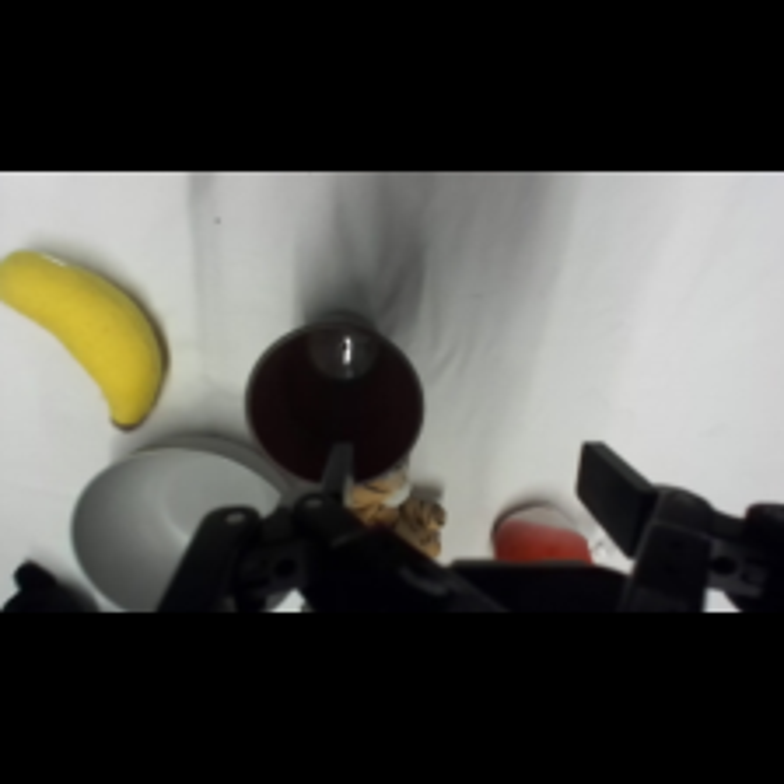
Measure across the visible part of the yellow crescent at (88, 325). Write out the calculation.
Actual size ≈ 5.6 cm
Edge pixels: (66, 345), (129, 290)
Size in pixels = √((129 - 66)² + (345 - 290)²) = 84 px
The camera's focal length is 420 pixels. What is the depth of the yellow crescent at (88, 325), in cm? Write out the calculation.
Distance = focal length · actual size / size in pixels = 420 · 5.6 / 84 = 28.0 cm
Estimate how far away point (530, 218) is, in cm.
31.3
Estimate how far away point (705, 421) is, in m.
0.39
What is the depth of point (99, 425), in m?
0.35
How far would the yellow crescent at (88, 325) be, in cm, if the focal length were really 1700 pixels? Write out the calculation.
Distance = focal length · actual size / size in pixels = 1700 · 5.6 / 84 = 113.3 cm
